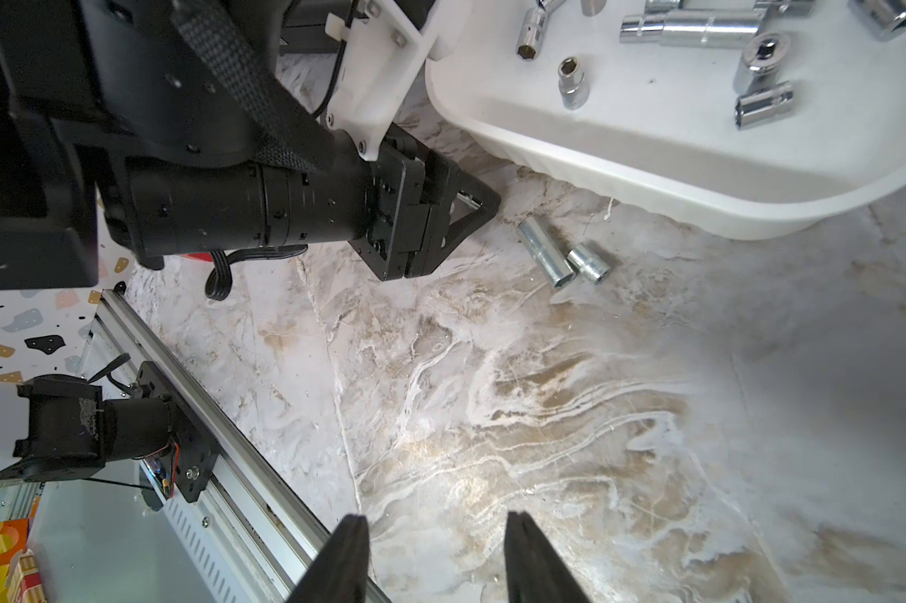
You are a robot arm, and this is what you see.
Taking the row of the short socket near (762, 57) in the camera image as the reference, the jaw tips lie below it.
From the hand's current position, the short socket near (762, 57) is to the right.
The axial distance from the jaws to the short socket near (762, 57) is 16.9 cm.
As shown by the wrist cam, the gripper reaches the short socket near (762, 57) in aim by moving up.
